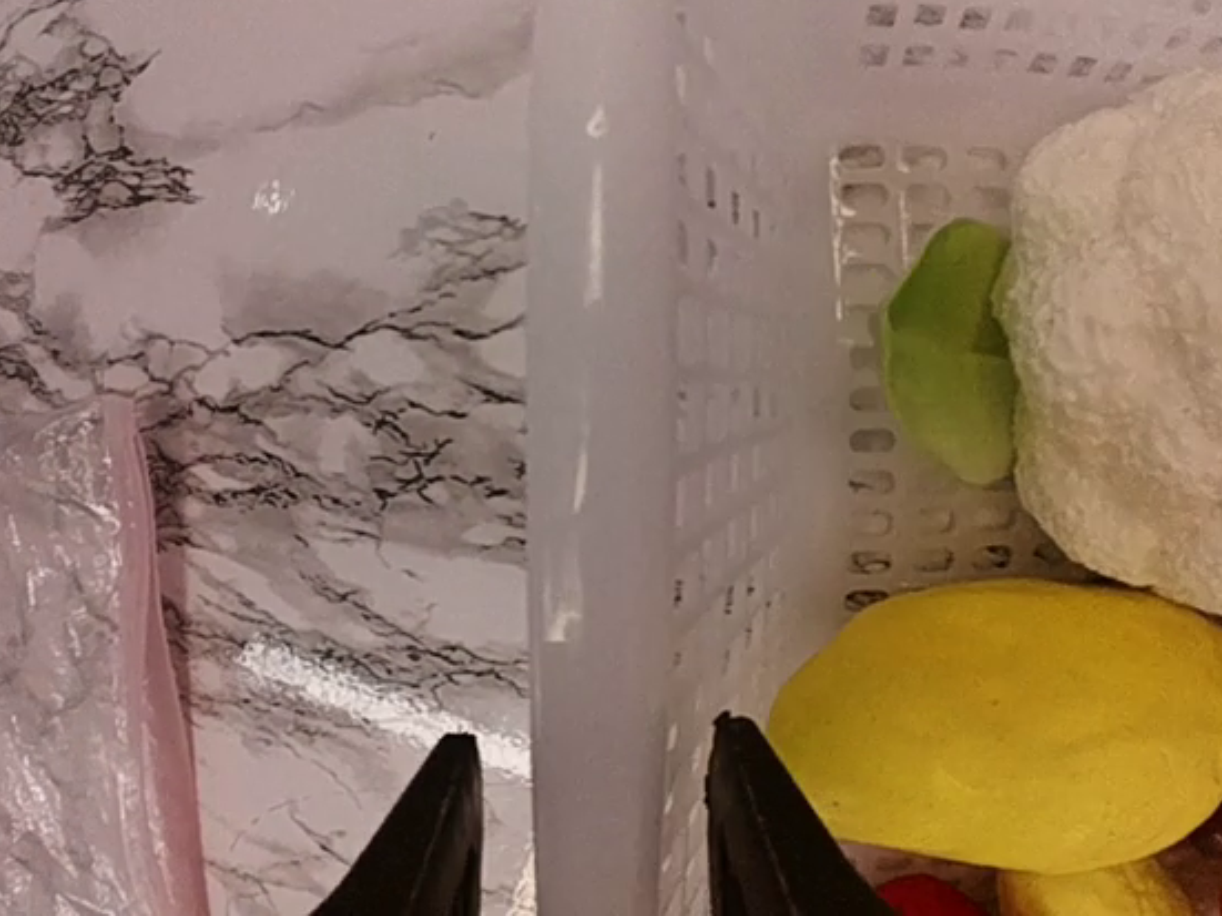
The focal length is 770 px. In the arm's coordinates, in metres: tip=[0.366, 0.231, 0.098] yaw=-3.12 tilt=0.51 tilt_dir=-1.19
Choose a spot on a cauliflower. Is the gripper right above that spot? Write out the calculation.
Cauliflower: at (1152, 278)
Where the gripper would land: (582, 764)
Offset right in the image ≈ 0.092 m
Offset up in the image ≈ 0.067 m
Image right, in the arm's axes = (cos(yaw), sin(yaw)) = (cos(-3.12), sin(-3.12)) = (-1.000, -0.022)
Image up, in the arm's axes = (-sin(yaw), cos(yaw)) = (0.022, -1.000)
Move = offset right × image right + offset up × image up = 0.092 × (-1.000, -0.022) + 0.067 × (0.022, -1.000) = (-0.091, -0.069) m
New position = tip + move = (0.366, 0.231) + (-0.091, -0.069) = (0.275, 0.162) m
Distance to move = √((-0.091)² + (-0.069)²) = 0.114 m
Lined up (within 0.02 m)? 0.114 ≥ 0.02, so no
